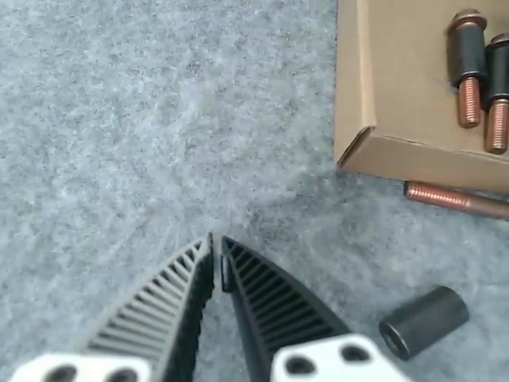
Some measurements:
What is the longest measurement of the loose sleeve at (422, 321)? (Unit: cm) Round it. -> 4 cm
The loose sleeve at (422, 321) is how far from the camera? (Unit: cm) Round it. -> 14 cm
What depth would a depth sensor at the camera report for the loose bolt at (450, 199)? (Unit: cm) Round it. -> 17 cm
